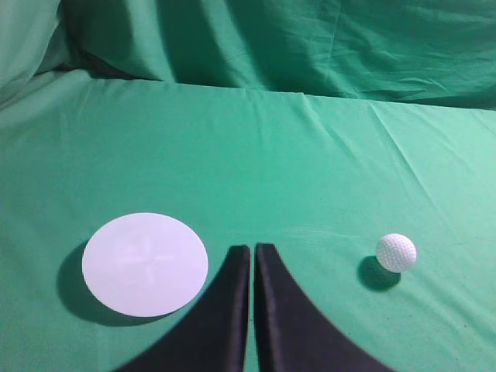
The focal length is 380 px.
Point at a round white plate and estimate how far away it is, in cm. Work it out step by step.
Location: (145, 261)
Endpoints: (82, 265), (207, 265)
Apparent size = 207 − 82 = 125 px
Physical size ≈ 11.5 cm
Distance from the camera = focal length × physical size / apparent size = 380 × 11.5 / 125 = 35.0 cm
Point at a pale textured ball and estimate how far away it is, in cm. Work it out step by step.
Location: (395, 251)
Endpoints: (382, 266), (409, 239)
Apparent size = √((409 − 382)² + (266 − 239)²) = 38 px
Physical size ≈ 3.9 cm
Distance from the camera = focal length × physical size / apparent size = 380 × 3.9 / 38 = 39.0 cm
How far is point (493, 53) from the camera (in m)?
0.75
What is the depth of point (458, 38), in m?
0.73
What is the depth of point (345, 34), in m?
0.70
